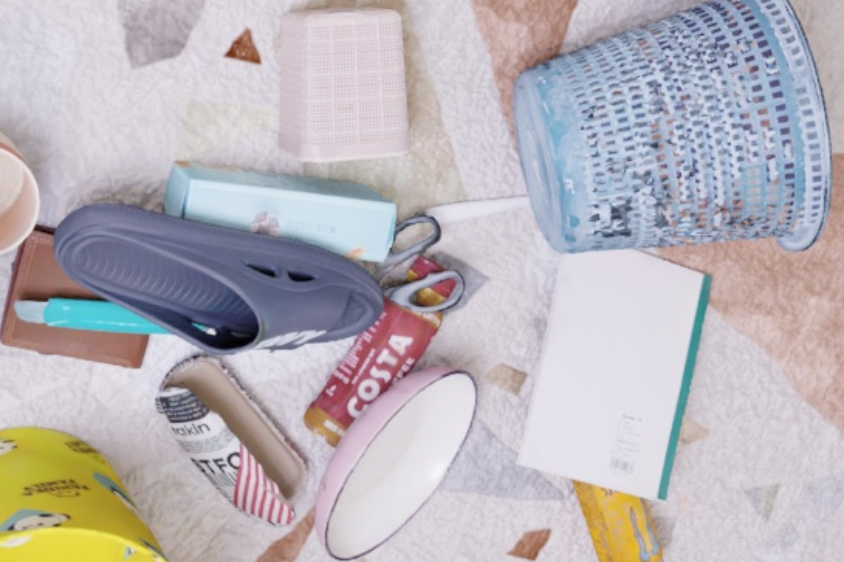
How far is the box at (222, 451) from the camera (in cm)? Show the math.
Opposite edges: (168, 371), (294, 519)
True span parallel to the image plane ≈ 16.3 cm
Span in pixels = √((294 - 168)² + (519 - 371)²) = 194 px
Focal length ≈ 1420 px
Distance from the camera = focal length · true span / span in pixels = 1420 · 16.3 / 194 = 119.3 cm
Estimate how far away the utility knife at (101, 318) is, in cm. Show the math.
Opposite edges: (17, 317), (168, 330)
True span parallel to the image plane ≈ 12.0 cm
Span in pixels = √((168 - 17)² + (330 - 317)²) = 152 px
Distance from the camera = focal length · true span / span in pixels = 1420 · 12.0 / 152 = 112.1 cm
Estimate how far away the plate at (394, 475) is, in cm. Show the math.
Opposite edges: (467, 372), (325, 550)
True span parallel to the image plane ≈ 19.1 cm
Span in pixels = √((467 - 325)² + (550 - 372)²) = 228 px
Distance from the camera = focal length · true span / span in pixels = 1420 · 19.1 / 228 = 119.0 cm
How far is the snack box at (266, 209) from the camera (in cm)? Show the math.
Opposite edges: (168, 177), (394, 231)
True span parallel to the image plane ≈ 18.5 cm
Span in pixels = √((394 - 168)² + (231 - 177)²) = 232 px
Distance from the camera = focal length · true span / span in pixels = 1420 · 18.5 / 232 = 113.2 cm
